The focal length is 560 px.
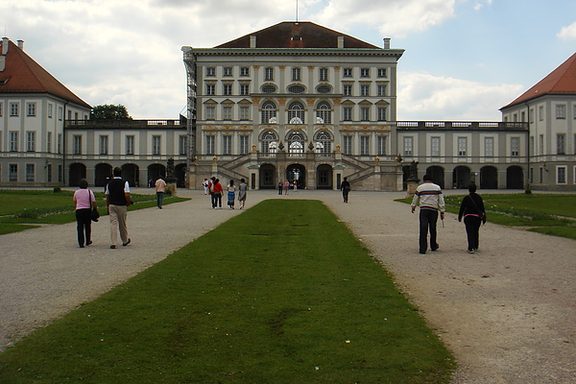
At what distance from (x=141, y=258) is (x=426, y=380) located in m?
8.33

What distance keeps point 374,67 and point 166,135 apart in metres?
28.6

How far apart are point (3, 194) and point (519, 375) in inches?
1661

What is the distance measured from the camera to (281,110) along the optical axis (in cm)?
7162

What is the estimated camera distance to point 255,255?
11977 millimetres

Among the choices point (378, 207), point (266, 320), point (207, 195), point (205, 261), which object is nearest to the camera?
point (266, 320)

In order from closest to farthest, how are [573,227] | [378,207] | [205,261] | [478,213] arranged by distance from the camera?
[205,261] < [478,213] < [573,227] < [378,207]

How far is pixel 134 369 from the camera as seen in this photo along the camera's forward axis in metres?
5.14

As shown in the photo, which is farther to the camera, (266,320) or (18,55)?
(18,55)

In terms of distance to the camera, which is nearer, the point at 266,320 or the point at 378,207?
the point at 266,320

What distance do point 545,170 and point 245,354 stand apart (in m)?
68.3

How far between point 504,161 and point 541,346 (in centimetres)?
7144

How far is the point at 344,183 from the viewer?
35969mm

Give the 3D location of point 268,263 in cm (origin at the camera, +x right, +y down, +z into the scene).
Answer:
(-38, 139, 1093)

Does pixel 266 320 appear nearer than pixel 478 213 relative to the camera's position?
Yes

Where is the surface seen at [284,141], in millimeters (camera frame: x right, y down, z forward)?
(-427, -6398, 71500)

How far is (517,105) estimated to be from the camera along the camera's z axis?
74812 mm

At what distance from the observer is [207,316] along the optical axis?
689 cm

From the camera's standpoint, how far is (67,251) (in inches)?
519

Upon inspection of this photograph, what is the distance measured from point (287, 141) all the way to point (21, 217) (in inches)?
2020

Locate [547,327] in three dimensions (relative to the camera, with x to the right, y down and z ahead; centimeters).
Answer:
(306, 160, 663)

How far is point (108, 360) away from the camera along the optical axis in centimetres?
536

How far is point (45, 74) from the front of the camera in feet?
238
